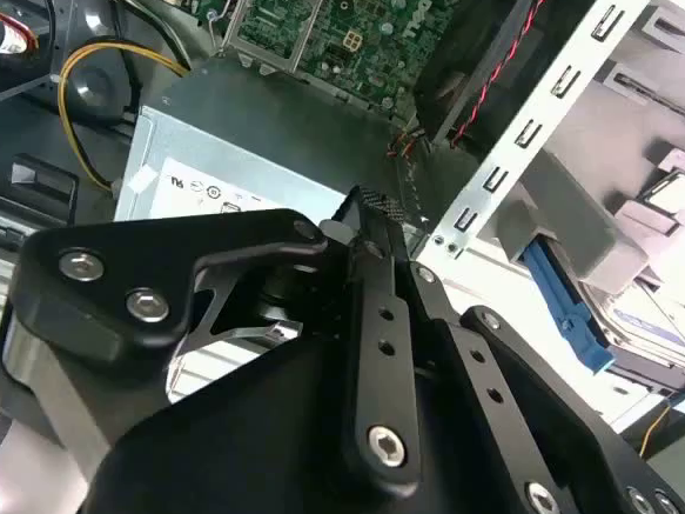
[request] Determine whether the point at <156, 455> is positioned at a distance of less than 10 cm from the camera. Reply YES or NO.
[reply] YES
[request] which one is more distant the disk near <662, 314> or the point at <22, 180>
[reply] disk near <662, 314>
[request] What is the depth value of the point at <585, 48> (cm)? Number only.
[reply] 16.3
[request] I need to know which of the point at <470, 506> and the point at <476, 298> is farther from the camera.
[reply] point at <476, 298>
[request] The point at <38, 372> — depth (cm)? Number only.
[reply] 7.2
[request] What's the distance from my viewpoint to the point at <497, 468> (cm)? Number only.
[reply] 6.8
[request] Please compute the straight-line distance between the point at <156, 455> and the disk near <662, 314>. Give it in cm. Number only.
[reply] 37.3
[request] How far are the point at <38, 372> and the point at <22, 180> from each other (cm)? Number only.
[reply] 19.2
